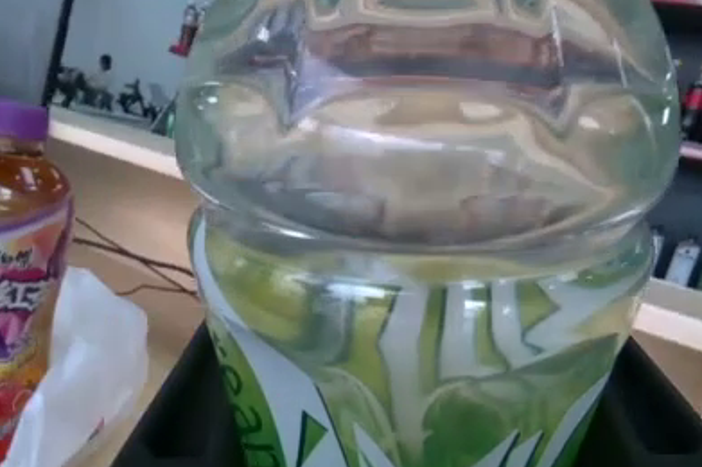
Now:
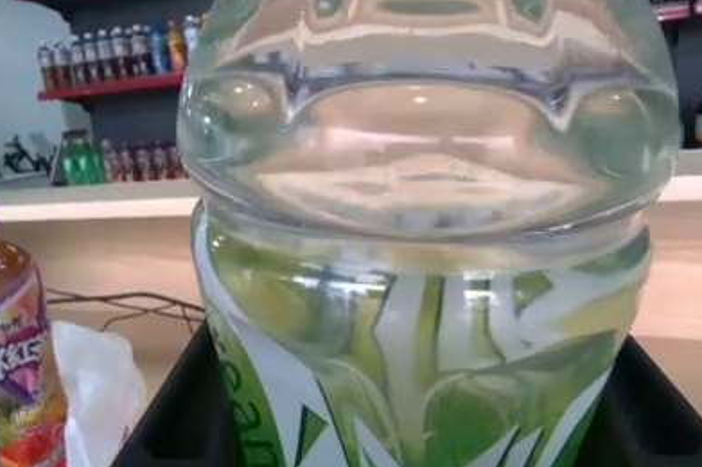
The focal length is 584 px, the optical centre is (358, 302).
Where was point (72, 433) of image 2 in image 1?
[33, 410]
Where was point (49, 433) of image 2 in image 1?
[10, 398]
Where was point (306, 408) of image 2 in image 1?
moved
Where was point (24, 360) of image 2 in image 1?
[14, 304]
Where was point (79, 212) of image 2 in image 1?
[155, 164]
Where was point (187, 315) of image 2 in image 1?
hidden
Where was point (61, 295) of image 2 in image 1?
[106, 242]
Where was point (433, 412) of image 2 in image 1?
moved
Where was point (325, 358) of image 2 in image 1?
moved
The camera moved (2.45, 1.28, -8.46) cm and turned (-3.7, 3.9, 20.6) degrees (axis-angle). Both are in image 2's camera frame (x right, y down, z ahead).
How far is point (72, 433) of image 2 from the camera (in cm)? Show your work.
Same point in image 1: (33, 410)
Lens distortion: small
Corrected for the turn = (33, 410) rotated by (3.7, -3.9, -20.6) degrees = (40, 492)
Shift in y = 492 - 433 = 59 px
Pixels from centre = 492 - 302 = 190 px
Depth = (focal length * move down - pixels from centre * move ahead) / shift = (584 * 1.28 - 190 * (-8.46)) / 59 = (747.52 - (-1607.4)) / 59 = 2354.92 / 59 = 39.9 cm
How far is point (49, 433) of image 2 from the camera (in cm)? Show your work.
Same point in image 1: (10, 398)
Lens distortion: small
Corrected for the turn = (10, 398) rotated by (3.7, -3.9, -20.6) degrees = (12, 490)
Shift in y = 490 - 433 = 57 px
Pixels from centre = 490 - 302 = 188 px
Depth = (focal length * move down - pixels from centre * move ahead) / shift = (584 * 1.28 - 188 * (-8.46)) / 57 = (747.52 - (-1590.48)) / 57 = 2338 / 57 = 41.0 cm
